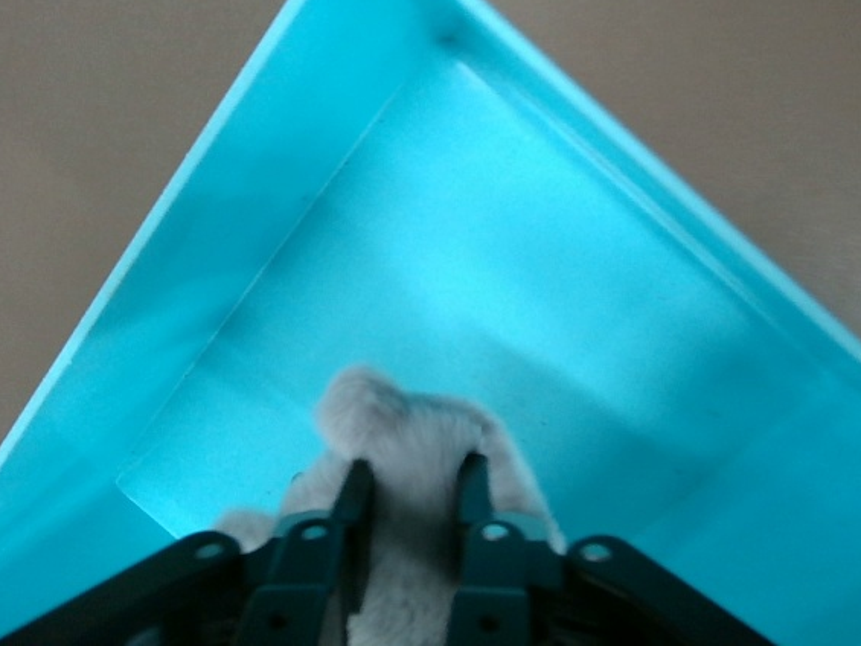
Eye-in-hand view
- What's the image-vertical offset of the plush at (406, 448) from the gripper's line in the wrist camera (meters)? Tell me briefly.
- 0.02 m up.
